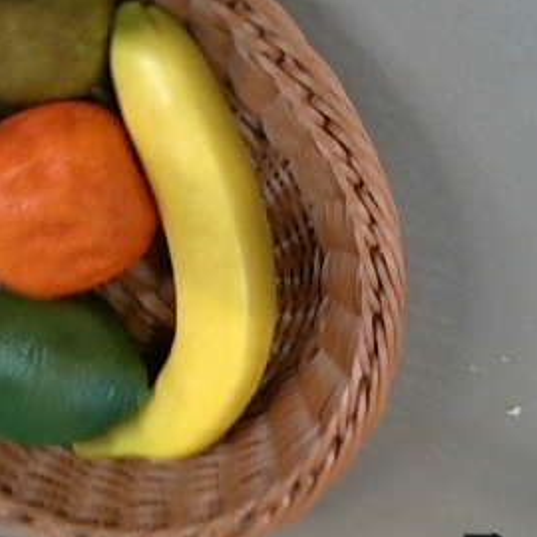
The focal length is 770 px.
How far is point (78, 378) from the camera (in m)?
0.299
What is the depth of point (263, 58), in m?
0.247
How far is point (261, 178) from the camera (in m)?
0.317
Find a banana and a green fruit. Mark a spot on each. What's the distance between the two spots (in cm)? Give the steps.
Banana: at (191, 150), depth ≈ 27.8 cm
Green fruit: at (46, 372), depth ≈ 29.6 cm
Difference across the image ≈ 10.1 cm
Depth difference = 29.6 − 27.8 = 1.8 cm
Straight-line distance = √(difference across the image² + depth difference²) = √(10.1² + 1.8²) = 10.3 cm
